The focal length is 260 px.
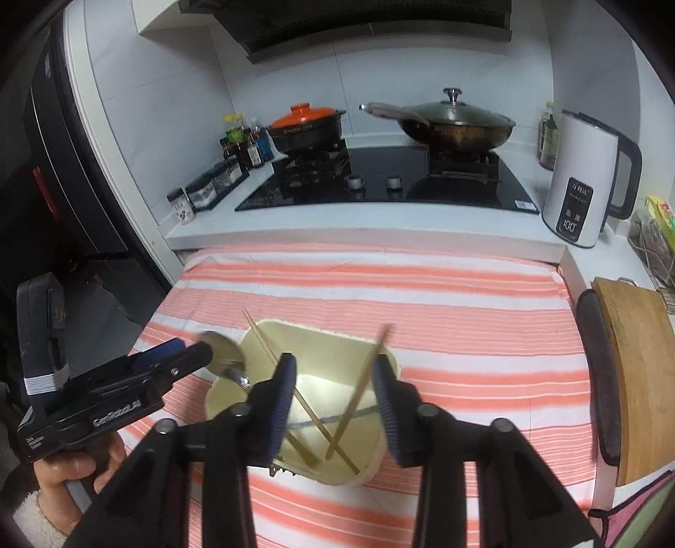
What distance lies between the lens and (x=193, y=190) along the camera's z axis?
67.5 cm

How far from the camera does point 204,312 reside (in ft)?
1.580

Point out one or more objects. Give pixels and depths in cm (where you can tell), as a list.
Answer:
- white kettle [577,181]
- wooden board [641,371]
- lidded wok [455,122]: 40.4 cm
- cream rectangular container [321,342]: 25.5 cm
- black hob [379,181]: 59.5 cm

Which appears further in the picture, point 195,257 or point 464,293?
point 195,257

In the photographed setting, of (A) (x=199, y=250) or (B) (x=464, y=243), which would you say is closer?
(B) (x=464, y=243)

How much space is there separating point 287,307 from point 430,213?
0.324 meters

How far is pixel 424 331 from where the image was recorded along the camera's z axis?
1.166 ft

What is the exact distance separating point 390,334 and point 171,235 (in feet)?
2.283

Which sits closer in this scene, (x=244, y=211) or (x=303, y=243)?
(x=303, y=243)

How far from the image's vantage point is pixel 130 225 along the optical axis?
1.899 feet

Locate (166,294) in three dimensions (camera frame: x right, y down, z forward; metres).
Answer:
(-0.614, 0.009, 0.819)

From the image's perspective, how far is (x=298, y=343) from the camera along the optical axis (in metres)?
0.271

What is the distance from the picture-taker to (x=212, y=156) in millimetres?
807

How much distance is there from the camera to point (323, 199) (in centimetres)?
58.2

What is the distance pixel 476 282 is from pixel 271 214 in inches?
18.40

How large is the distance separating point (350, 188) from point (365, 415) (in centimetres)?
48.2

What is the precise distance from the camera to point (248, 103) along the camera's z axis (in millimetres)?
825

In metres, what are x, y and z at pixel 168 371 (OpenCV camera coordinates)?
(-0.116, 0.057, 0.150)
